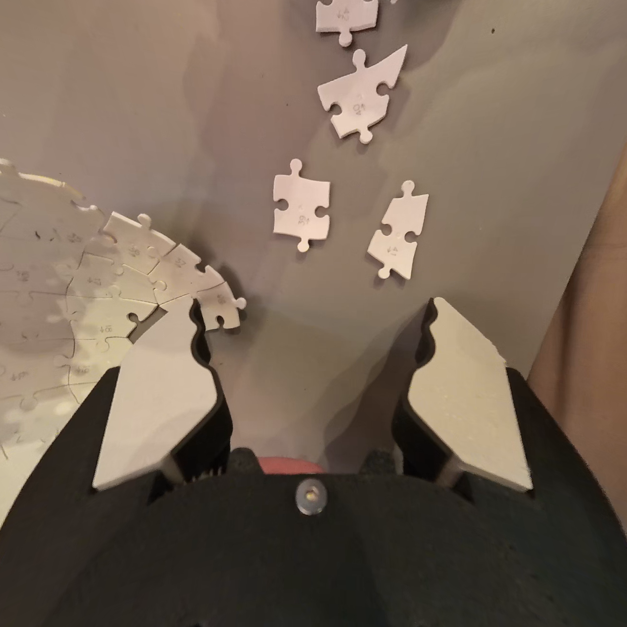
the spot at (181, 303) z-depth ... 11.2 cm
range to the spot at (234, 90) ... 12.1 cm
est. distance the spot at (234, 90) to the spot at (195, 32) ... 2.8 cm
nearest pick (the spot at (162, 151), the spot at (4, 304)) ... the spot at (4, 304)
